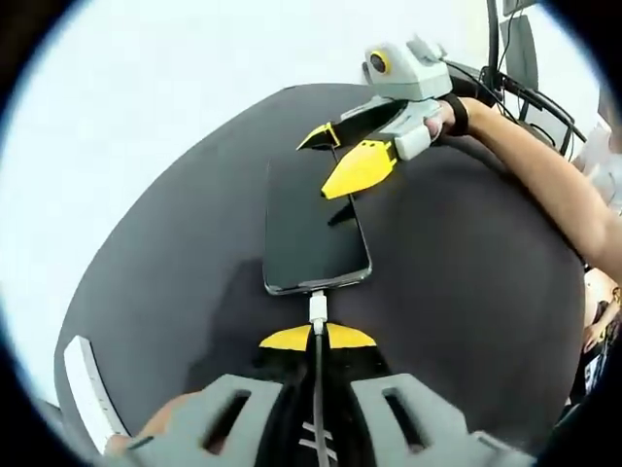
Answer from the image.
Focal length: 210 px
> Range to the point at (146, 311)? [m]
0.145 meters
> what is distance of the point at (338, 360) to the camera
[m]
0.073 meters
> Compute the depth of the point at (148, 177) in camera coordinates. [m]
0.301 meters
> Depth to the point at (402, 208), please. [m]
0.165 meters
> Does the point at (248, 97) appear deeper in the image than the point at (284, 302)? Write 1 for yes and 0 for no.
1
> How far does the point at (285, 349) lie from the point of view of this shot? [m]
0.082 meters
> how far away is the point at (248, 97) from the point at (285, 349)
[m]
0.538 meters
